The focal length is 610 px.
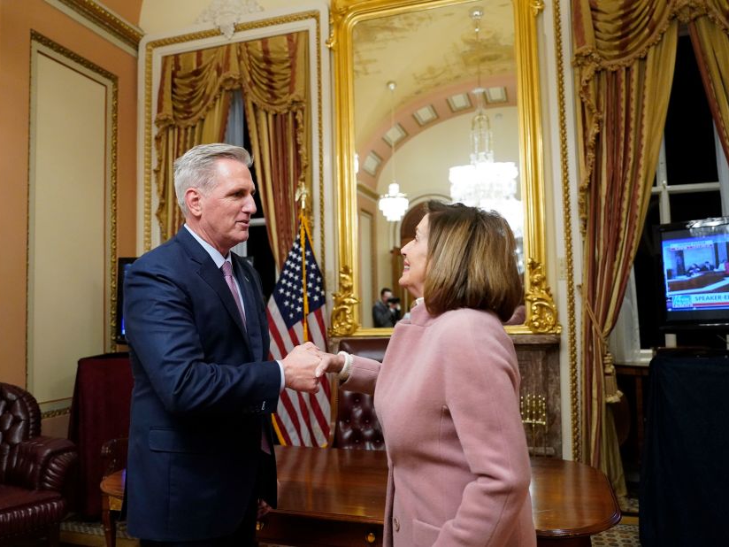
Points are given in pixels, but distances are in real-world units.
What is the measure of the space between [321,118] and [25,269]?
240cm

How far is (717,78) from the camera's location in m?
3.97

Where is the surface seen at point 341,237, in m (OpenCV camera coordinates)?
(-0.17, -0.27, 4.70)

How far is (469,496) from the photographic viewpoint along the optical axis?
1.18m

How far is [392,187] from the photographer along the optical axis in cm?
465

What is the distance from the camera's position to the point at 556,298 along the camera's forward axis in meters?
4.26

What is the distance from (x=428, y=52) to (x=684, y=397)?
10.0ft

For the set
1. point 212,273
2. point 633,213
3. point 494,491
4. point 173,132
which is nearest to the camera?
point 494,491

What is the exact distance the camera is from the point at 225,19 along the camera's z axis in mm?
5170

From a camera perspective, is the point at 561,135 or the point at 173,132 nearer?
the point at 561,135

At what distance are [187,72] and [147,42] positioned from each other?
0.52 m

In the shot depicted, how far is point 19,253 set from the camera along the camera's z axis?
13.6 ft

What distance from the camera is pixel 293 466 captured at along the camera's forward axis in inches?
102

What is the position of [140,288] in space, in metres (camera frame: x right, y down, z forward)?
(-0.63, 0.04, 1.72)

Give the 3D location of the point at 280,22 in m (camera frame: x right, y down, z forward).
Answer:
(-0.69, -2.04, 5.00)

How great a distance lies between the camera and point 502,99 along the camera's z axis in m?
4.42

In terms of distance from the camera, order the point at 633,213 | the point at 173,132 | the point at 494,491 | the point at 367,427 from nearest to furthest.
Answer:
the point at 494,491 → the point at 367,427 → the point at 633,213 → the point at 173,132

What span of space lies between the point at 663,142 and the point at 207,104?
3622 mm

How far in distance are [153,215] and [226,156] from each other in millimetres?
3525

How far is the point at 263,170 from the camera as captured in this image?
4941 millimetres

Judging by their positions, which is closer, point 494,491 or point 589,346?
point 494,491

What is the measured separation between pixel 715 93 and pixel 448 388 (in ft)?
12.2

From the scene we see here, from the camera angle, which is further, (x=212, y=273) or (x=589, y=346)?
(x=589, y=346)
